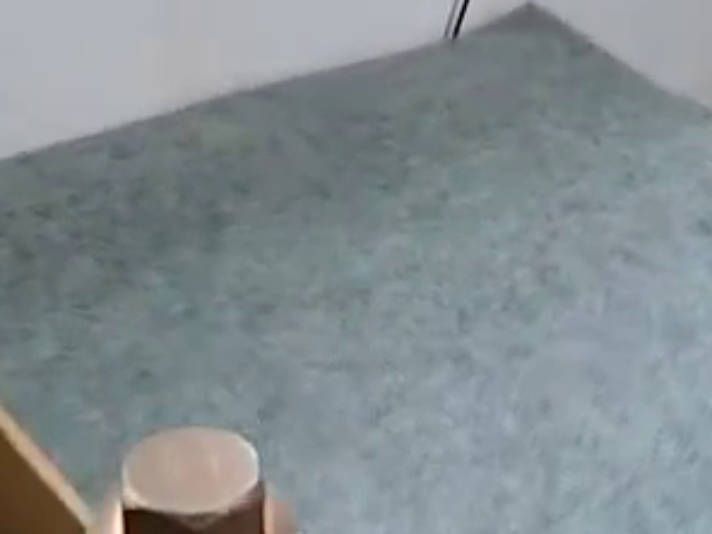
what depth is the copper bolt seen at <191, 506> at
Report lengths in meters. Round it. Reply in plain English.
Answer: I'd estimate 0.11 meters.
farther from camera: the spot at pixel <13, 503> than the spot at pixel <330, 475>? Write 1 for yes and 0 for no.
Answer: 0
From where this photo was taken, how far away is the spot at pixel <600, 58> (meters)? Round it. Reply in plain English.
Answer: About 0.68 meters from the camera.
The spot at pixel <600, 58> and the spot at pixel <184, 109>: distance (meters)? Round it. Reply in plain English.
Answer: ~0.26 meters
